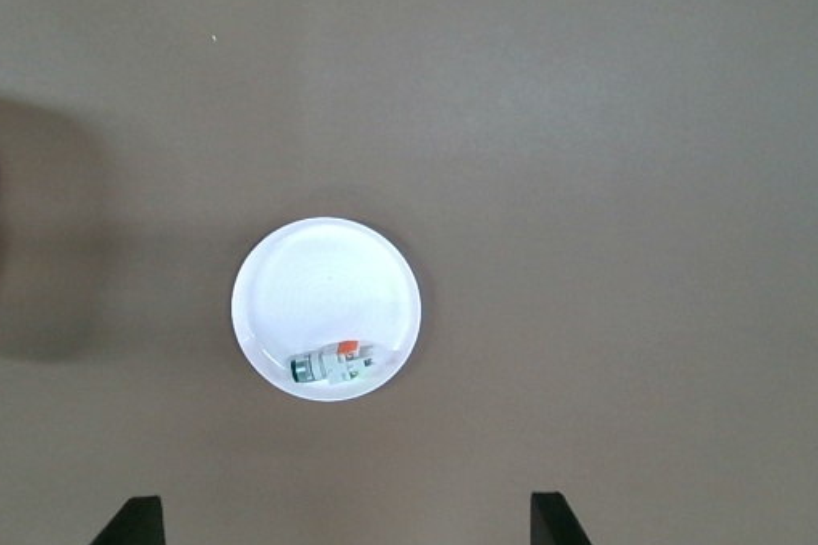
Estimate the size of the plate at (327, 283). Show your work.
Actual size ≈ 18.6 cm
Edge pixels: (232, 309), (420, 309)
Size in the image = 420 − 232 = 188 px
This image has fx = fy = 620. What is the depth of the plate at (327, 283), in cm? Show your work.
Distance = focal length × actual size / size in the image = 620 × 18.6 / 188 = 61.3 cm
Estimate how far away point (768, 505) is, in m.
0.663
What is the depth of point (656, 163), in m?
0.597
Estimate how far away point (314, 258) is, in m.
0.614
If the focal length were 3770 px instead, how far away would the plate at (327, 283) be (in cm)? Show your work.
Distance = focal length × actual size / size in the image = 3770 × 18.6 / 188 = 373.0 cm
